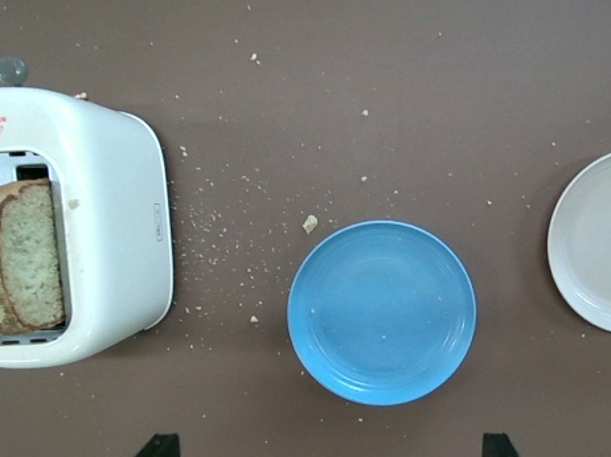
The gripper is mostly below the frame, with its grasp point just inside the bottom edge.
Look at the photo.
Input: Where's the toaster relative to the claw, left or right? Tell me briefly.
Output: The toaster lies to the gripper's left.
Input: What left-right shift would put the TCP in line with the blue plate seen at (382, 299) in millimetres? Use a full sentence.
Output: The horizontal offset in the image from the tool tip to the blue plate is 28 mm right.
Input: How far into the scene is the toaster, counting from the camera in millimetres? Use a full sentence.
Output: Seen from the camera, the toaster lies at a depth of 386 mm.
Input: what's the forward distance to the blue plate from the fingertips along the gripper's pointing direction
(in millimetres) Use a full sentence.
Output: Only counting the approach direction, the blue plate is forward of the fingertip plane by 390 mm.
